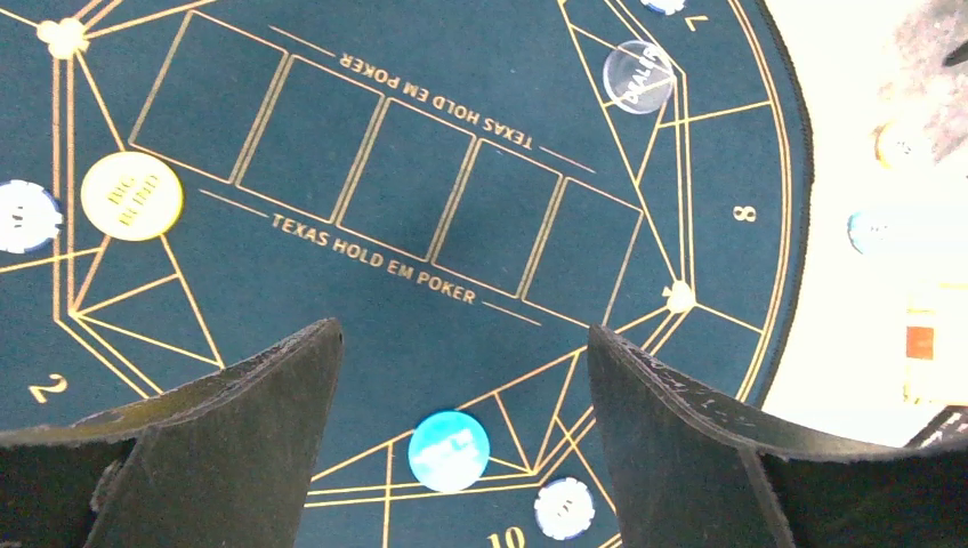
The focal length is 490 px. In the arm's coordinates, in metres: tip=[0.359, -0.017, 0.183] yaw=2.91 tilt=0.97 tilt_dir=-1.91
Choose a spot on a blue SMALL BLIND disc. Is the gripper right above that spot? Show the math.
Blue SMALL BLIND disc: at (449, 453)
Spot straight below the gripper: (432, 324)
Offset right in the picture ≈ 0.012 m
Offset up in the picture ≈ -0.080 m
Picture right, in the arm's axes = (cos(yaw), sin(yaw)) = (cos(2.91), sin(2.91)) = (-0.973, 0.230)
Picture up, in the arm's axes = (-sin(yaw), cos(yaw)) = (-0.230, -0.973)
Move = offset right × picture right + offset up × picture up = 0.012 × (-0.973, 0.230) + (-0.080) × (-0.230, -0.973) = (0.007, 0.081) m
Goal = tip + move = (0.359, -0.017) + (0.007, 0.081) = (0.366, 0.064) m
Distance to move = √(0.007² + 0.081²) = 0.081 m
Lined up (within 0.02 m)? 0.081 ≥ 0.02, so no
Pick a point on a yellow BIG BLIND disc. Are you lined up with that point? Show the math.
Yellow BIG BLIND disc: at (132, 196)
Spot straight below the gripper: (432, 324)
Offset right in the picture ≈ -0.173 m
Offset up in the picture ≈ 0.072 m
Picture right, in the arm's axes = (cos(yaw), sin(yaw)) = (cos(2.91), sin(2.91)) = (-0.973, 0.230)
Picture up, in the arm's axes = (-sin(yaw), cos(yaw)) = (-0.230, -0.973)
Move = offset right × picture right + offset up × picture up = -0.173 × (-0.973, 0.230) + 0.072 × (-0.230, -0.973) = (0.152, -0.110) m
Goal = tip + move = (0.359, -0.017) + (0.152, -0.110) = (0.511, -0.127) m
Distance to move = √(0.152² + (-0.110)²) = 0.188 m
Lined up (within 0.02 m)? 0.188 ≥ 0.02, so no
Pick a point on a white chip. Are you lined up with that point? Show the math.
White chip: at (563, 502)
Spot straight below the gripper: (432, 324)
Offset right in the picture ≈ 0.088 m
Offset up in the picture ≈ -0.117 m
Picture right, in the arm's axes = (cos(yaw), sin(yaw)) = (cos(2.91), sin(2.91)) = (-0.973, 0.230)
Picture up, in the arm's axes = (-sin(yaw), cos(yaw)) = (-0.230, -0.973)
Move = offset right × picture right + offset up × picture up = 0.088 × (-0.973, 0.230) + (-0.117) × (-0.230, -0.973) = (-0.059, 0.134) m
Goal = tip + move = (0.359, -0.017) + (-0.059, 0.134) = (0.300, 0.117) m
Distance to move = √((-0.059)² + 0.134²) = 0.146 m
Lined up (within 0.02 m)? 0.146 ≥ 0.02, so no
